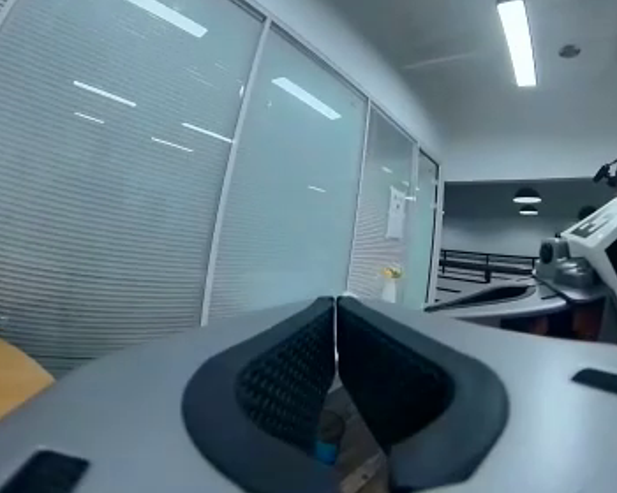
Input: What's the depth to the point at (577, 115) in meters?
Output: 2.14 meters
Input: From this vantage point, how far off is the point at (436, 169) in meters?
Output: 3.32 meters
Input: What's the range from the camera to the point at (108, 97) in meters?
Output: 0.77 meters
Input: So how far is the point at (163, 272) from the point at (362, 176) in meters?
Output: 1.49 meters
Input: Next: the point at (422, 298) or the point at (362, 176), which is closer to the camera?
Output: the point at (362, 176)
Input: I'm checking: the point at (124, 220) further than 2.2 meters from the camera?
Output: no
